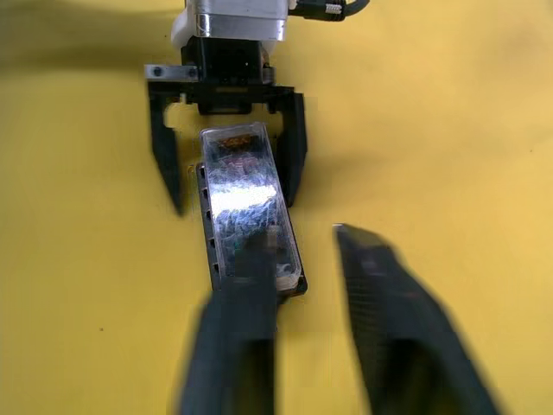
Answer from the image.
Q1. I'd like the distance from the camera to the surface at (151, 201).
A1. 0.208m.

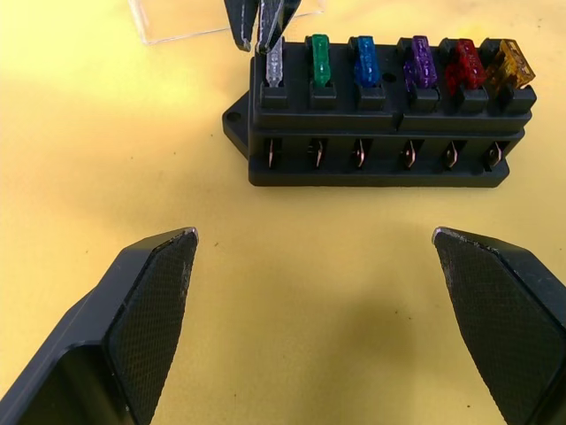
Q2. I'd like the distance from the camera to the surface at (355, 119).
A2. 0.111m.

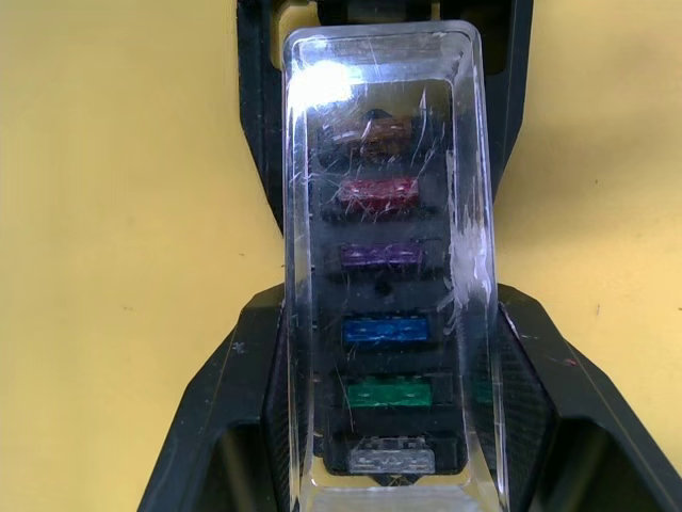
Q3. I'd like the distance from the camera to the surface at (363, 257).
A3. 0.085m.

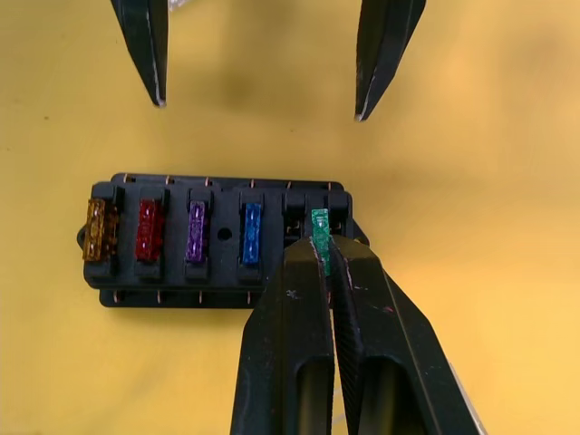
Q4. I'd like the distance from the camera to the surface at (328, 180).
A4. 0.152m.

